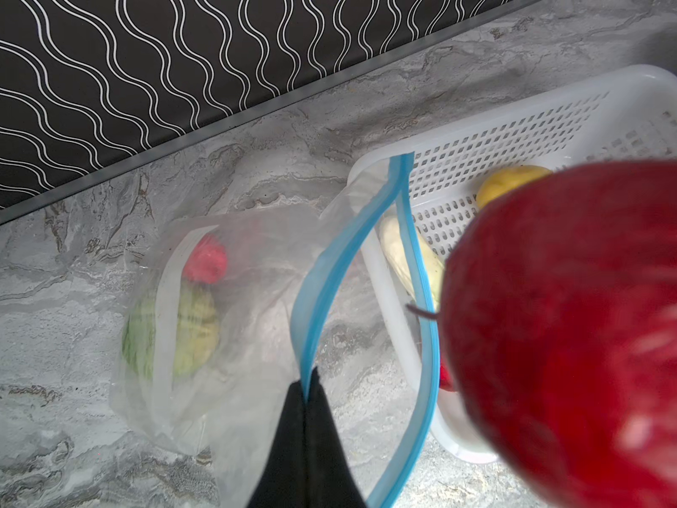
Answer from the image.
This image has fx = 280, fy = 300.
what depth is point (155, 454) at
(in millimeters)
Roughly 320 mm
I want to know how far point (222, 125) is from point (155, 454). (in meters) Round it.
Roughly 0.42 m
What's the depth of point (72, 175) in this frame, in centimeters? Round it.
Roughly 40 cm
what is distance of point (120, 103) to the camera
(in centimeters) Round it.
Roughly 34 cm
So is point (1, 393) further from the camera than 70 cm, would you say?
No
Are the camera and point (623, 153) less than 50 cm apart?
Yes
